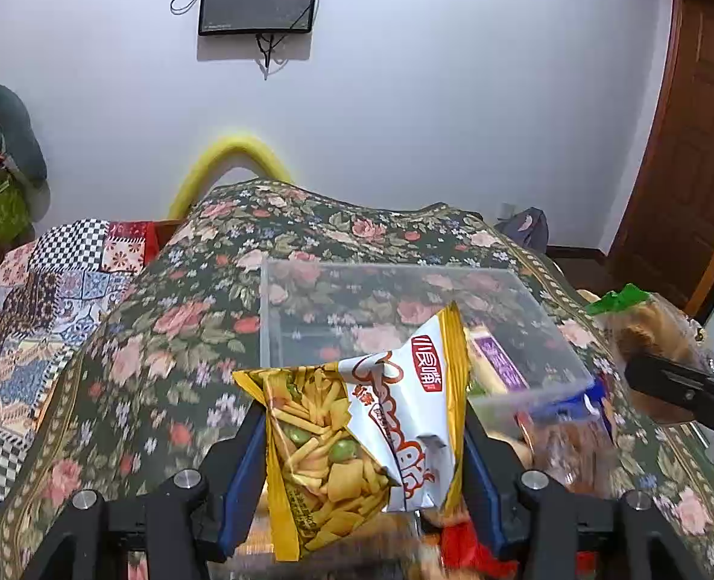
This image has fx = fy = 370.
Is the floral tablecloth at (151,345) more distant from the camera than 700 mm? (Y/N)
N
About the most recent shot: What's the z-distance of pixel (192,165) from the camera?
Around 1285 mm
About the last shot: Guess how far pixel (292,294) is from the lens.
Around 332 mm
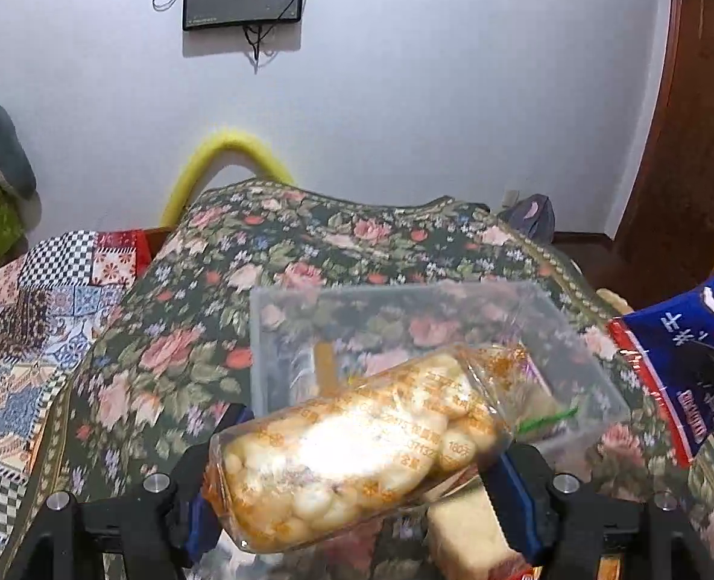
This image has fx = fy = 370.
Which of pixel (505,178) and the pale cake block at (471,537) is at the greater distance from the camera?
Pixel (505,178)
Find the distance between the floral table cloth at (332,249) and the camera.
Around 484 mm
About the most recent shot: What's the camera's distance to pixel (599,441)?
Around 262 mm
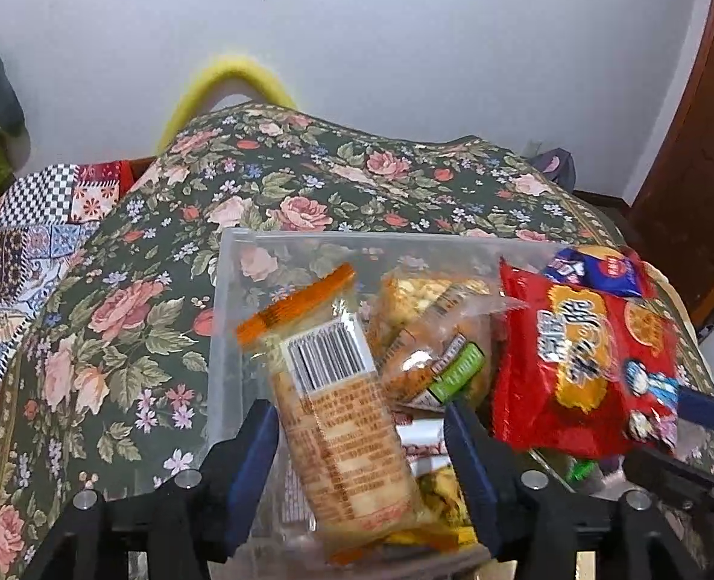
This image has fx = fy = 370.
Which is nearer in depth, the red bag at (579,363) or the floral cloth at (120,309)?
The red bag
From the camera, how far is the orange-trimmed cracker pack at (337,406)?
Around 111 mm
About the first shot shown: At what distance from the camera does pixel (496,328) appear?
Around 384 mm
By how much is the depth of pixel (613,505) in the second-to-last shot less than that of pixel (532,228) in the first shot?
1421 mm
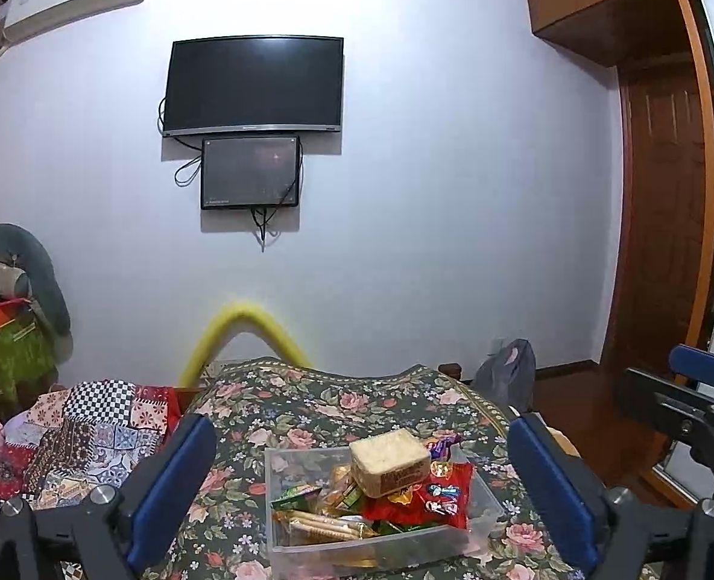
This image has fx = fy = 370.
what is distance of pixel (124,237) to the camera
Around 1345 mm
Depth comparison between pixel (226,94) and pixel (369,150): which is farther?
Pixel (369,150)
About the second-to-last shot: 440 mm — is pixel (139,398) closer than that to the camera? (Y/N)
Y
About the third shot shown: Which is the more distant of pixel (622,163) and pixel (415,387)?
Pixel (622,163)
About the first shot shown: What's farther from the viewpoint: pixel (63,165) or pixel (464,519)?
Pixel (63,165)
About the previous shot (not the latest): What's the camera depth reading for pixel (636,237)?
Around 1658 mm
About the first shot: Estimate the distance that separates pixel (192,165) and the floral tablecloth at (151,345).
Around 1193 mm
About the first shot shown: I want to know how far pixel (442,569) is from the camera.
Around 159 mm
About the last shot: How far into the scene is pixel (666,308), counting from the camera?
Around 1479 mm
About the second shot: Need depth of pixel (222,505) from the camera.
Around 70 mm
